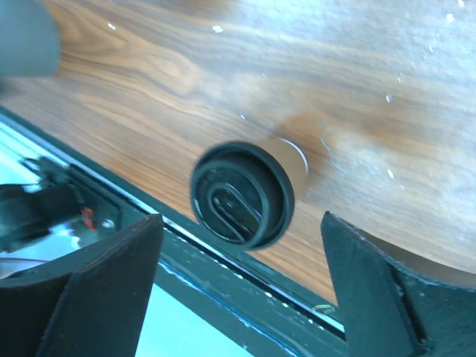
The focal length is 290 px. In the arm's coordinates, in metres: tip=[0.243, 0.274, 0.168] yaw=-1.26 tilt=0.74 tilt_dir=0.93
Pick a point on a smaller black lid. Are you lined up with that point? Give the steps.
Smaller black lid: at (242, 191)
Where the gripper would land if lowered straight down: (284, 185)
Gap right in the picture ~ -0.028 m
Gap up in the picture ~ -0.006 m
Picture right, in the arm's axes = (cos(yaw), sin(yaw)) = (cos(-1.26), sin(-1.26)) = (0.306, -0.952)
Picture up, in the arm's axes = (-sin(yaw), cos(yaw)) = (0.952, 0.306)
Move = gap right * picture right + gap up * picture up = -0.028 * (0.306, -0.952) + (-0.006) * (0.952, 0.306) = (-0.014, 0.025) m
Goal = tip + move = (0.243, 0.274) + (-0.014, 0.025) = (0.229, 0.299) m
Distance to move = sqrt((-0.014)**2 + 0.025**2) = 0.029 m
Lined up (within 0.02 m)? 0.029 >= 0.02, so no
